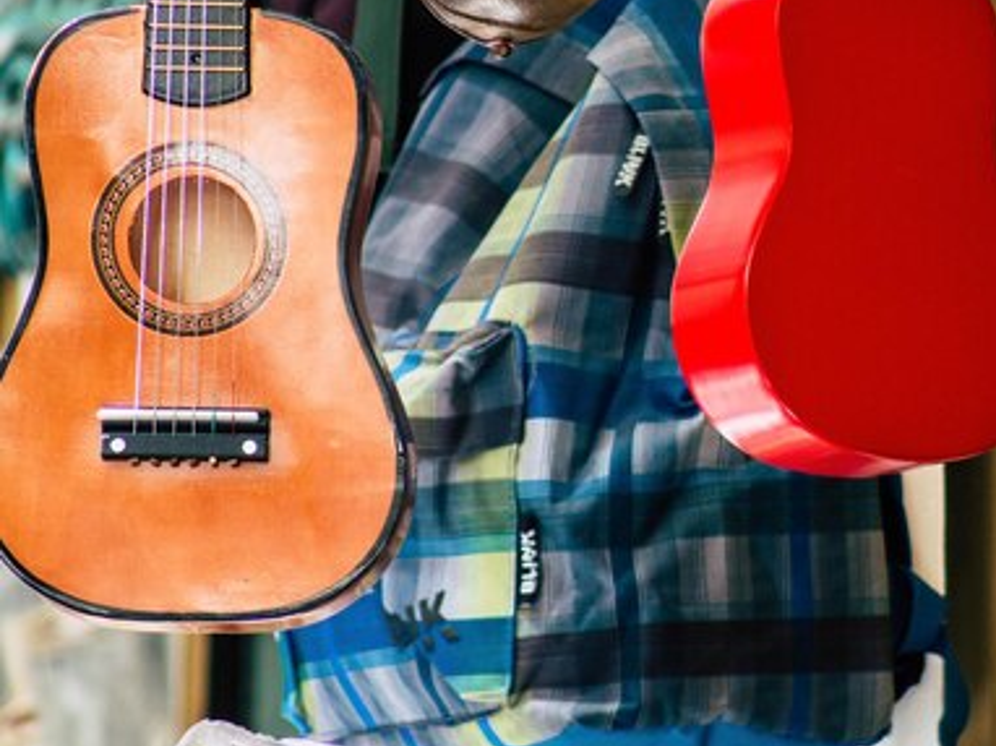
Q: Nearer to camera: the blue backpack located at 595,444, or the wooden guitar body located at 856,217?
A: Looks like the wooden guitar body.
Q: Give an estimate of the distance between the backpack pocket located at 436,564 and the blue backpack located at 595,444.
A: Around 0.3 feet.
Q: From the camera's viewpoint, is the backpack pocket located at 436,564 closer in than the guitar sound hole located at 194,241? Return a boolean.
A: false
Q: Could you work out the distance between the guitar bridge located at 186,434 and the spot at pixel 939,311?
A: About 1.1 feet apart.
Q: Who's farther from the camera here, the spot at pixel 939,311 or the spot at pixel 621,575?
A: The more distant is the spot at pixel 621,575.
